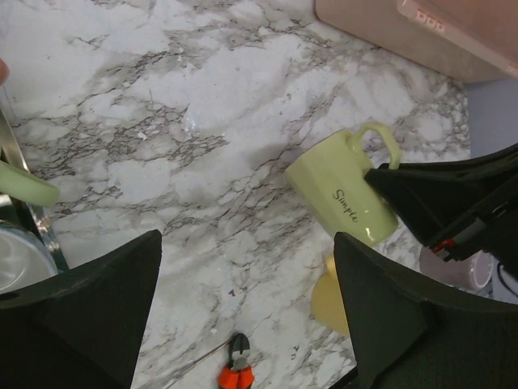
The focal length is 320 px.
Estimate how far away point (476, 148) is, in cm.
66.1
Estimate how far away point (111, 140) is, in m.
0.285
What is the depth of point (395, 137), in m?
0.515
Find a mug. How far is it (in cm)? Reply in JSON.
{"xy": [328, 173], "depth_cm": 30.6}
